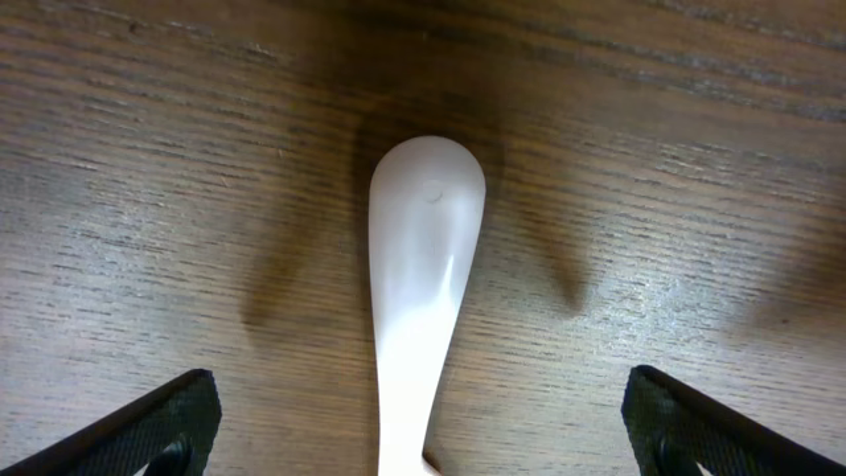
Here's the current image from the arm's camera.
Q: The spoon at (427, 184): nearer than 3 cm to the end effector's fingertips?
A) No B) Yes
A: A
